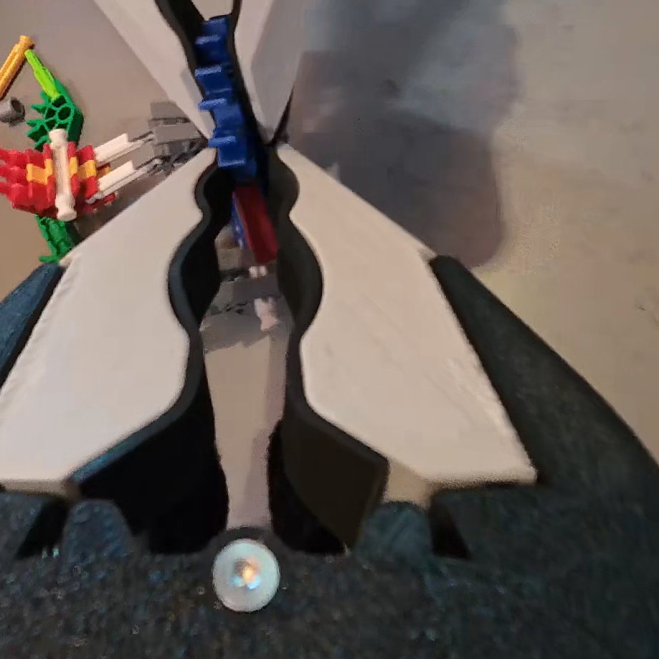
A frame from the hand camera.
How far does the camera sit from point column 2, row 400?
It's roughly 0.070 m from the lens.
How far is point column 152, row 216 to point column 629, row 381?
Estimated: 0.129 m.
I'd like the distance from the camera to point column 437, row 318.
Its depth is about 0.087 m.
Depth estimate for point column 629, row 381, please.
Somewhere near 0.164 m.
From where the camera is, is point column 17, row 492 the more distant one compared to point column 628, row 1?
no
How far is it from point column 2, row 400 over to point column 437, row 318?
Straight line: 0.059 m.
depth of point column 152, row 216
The depth is 0.099 m.
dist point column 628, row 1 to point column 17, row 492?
About 0.204 m apart.
